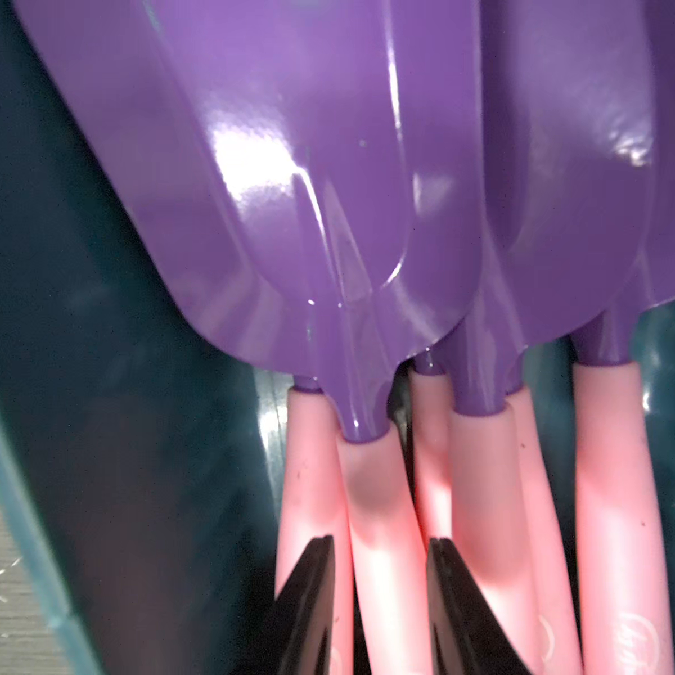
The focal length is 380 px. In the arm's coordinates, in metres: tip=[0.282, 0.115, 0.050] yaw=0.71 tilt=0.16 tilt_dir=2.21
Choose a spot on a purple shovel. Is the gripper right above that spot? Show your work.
Purple shovel: at (282, 130)
Spot straight below the gripper: (392, 555)
Error right in the image ~ -0.020 m
Error up in the image ~ 0.090 m
Image right, in the arm's axes = (cos(yaw), sin(yaw)) = (cos(0.71), sin(0.71)) = (0.758, 0.652)
Image up, in the arm's axes = (-sin(yaw), cos(yaw)) = (-0.652, 0.758)
Move = error right * image right + error up * image up = -0.020 * (0.758, 0.652) + 0.090 * (-0.652, 0.758) = (-0.074, 0.055) m
New position = tip + move = (0.282, 0.115) + (-0.074, 0.055) = (0.208, 0.170) m
Distance to move = sqrt((-0.074)**2 + 0.055**2) = 0.092 m
Lined up (within 0.02 m)? 0.092 >= 0.02, so no
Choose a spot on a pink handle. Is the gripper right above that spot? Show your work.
Pink handle: at (619, 528)
Spot straight below the gripper: (392, 555)
Error right in the image ~ 0.062 m
Error up in the image ~ -0.001 m
Image right, in the arm's axes = (cos(yaw), sin(yaw)) = (cos(0.71), sin(0.71)) = (0.758, 0.652)
Image up, in the arm's axes = (-sin(yaw), cos(yaw)) = (-0.652, 0.758)
Move = error right * image right + error up * image up = 0.062 * (0.758, 0.652) + (-0.001) * (-0.652, 0.758) = (0.048, 0.040) m
New position = tip + move = (0.282, 0.115) + (0.048, 0.040) = (0.330, 0.155) m
Distance to move = sqrt(0.048**2 + 0.040**2) = 0.062 m
Lined up (within 0.02 m)? 0.062 >= 0.02, so no
